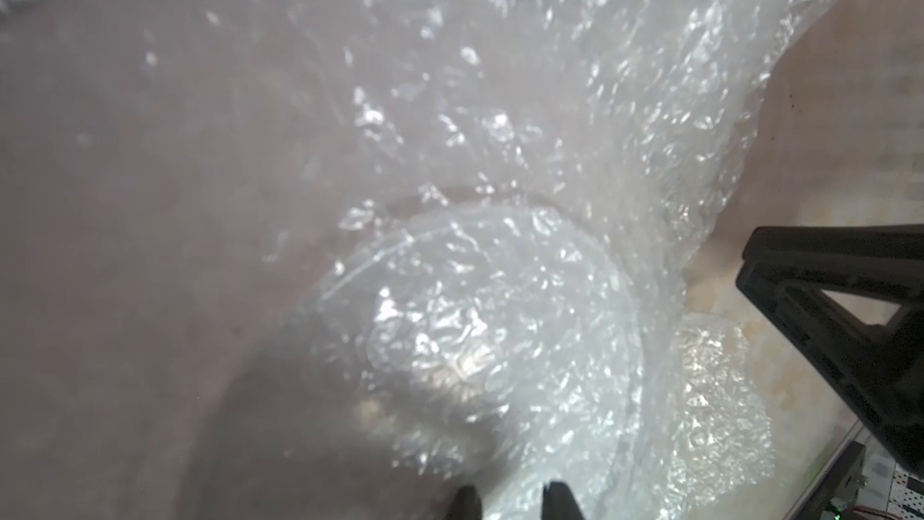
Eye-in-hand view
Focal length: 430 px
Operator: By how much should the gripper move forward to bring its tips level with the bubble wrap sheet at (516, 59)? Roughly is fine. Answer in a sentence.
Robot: Projected onto the approach axis, the distance from the fingertips to the bubble wrap sheet at (516, 59) comes to 0.03 m.
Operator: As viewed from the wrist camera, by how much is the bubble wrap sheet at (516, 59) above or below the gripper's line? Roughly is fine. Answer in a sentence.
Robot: From the hand camera's perspective, the bubble wrap sheet at (516, 59) is offset from the gripper centerline by 0.08 m up.
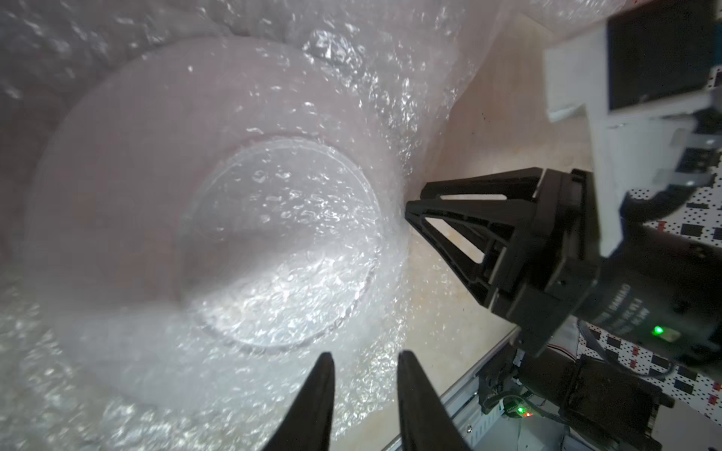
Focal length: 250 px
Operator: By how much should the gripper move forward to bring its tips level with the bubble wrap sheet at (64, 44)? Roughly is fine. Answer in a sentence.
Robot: Projected onto the approach axis, the distance from the fingertips to the bubble wrap sheet at (64, 44) comes to 0.05 m.
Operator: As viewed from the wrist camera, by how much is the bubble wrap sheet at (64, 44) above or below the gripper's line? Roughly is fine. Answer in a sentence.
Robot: From the hand camera's perspective, the bubble wrap sheet at (64, 44) is offset from the gripper centerline by 0.10 m up.
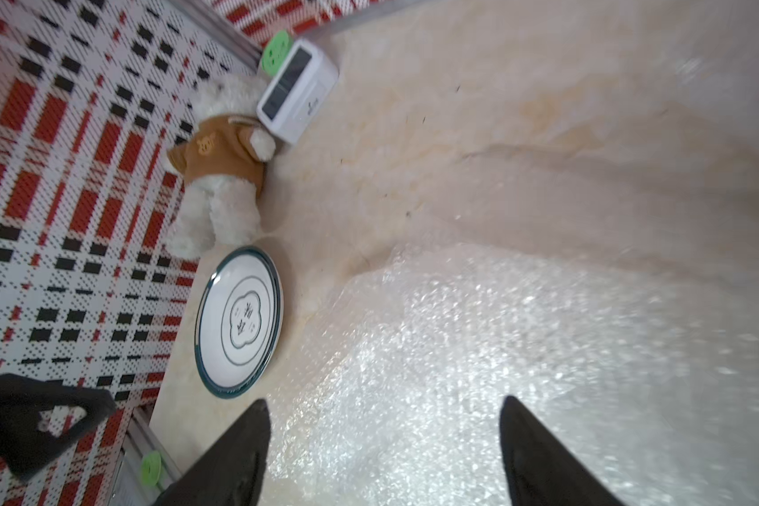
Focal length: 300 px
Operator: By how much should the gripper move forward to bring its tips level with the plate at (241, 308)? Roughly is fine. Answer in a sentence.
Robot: Projected onto the approach axis, the distance from the fingertips to the plate comes to 0.31 m.
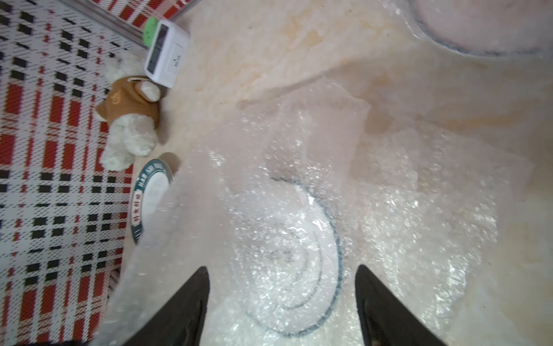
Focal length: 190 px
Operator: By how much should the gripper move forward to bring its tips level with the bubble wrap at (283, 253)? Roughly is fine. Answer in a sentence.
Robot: Projected onto the approach axis, the distance from the fingertips to the bubble wrap at (283, 253) comes to 0.13 m.
